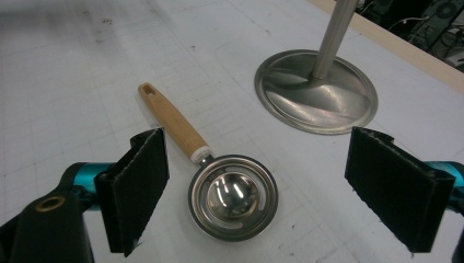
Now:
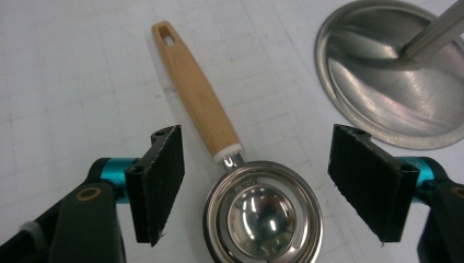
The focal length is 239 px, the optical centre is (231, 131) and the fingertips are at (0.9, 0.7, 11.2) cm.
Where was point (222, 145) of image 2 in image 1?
[196, 148]
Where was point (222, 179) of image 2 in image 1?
[199, 172]
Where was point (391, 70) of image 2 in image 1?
[306, 88]
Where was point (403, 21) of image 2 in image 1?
[306, 59]
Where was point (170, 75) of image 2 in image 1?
[154, 114]
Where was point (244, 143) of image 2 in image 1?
[213, 148]
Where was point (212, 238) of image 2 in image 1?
[198, 215]
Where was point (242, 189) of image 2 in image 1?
[215, 177]
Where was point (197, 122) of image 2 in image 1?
[176, 137]
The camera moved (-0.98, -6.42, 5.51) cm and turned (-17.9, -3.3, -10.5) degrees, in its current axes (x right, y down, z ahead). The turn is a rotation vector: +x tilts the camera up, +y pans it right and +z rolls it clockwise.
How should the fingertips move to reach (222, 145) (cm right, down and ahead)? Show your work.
Same point in image 1: (196, 148)
Lens distortion: small
Corrected for the turn = (196, 148) rotated by (17.9, 3.3, 10.5) degrees = (214, 67)
Shift in y = 67 − 145 = -78 px
Pixels from centre = 67 − 131 = -64 px
Depth = (focal length × move down − pixels from centre × move ahead) / shift = (239 × (-6.42) − (-64) × 5.51) / (-78) = (-1534.38 − (-352.64)) / (-78) = -1181.74 / (-78) = 15.2 cm
Right of the camera = (x − centre x) × depth / focal length = (222 − 231) × 15.2 / 239 = -0.6 cm
Down from the camera = (y − centre y) × depth / focal length = (145 − 131) × 15.2 / 239 = 0.9 cm
From the fingertips = (right, down, depth) − fingertips = (-0.6, 0.9, 15.2) − (0.9, 0.7, 11.2) = (-1.5, 0.2, 4.0) cm
Would closing now pinch that exact spot? no
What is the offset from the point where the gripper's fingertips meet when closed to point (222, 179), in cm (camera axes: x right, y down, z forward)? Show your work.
Same point in image 1: (199, 172)
Lens distortion: small
Corrected for the turn = (199, 172) rotated by (17.9, 3.3, 10.5) degrees = (213, 92)
Shift in y = 92 − 179 = -87 px
Pixels from centre = 92 − 131 = -39 px
Depth = (focal length × move down − pixels from centre × move ahead) / shift = (239 × (-6.42) − (-39) × 5.51) / (-87) = (-1534.38 − (-214.89)) / (-87) = -1319.49 / (-87) = 15.2 cm
Right of the camera = (x − centre x) × depth / focal length = (222 − 231) × 15.2 / 239 = -0.6 cm
Down from the camera = (y − centre y) × depth / focal length = (179 − 131) × 15.2 / 239 = 3.1 cm
From the fingertips = (right, down, depth) − fingertips = (-0.6, 3.1, 15.2) − (0.9, 0.7, 11.2) = (-1.5, 2.4, 4.0) cm
Would closing now pinch that exact spot? no
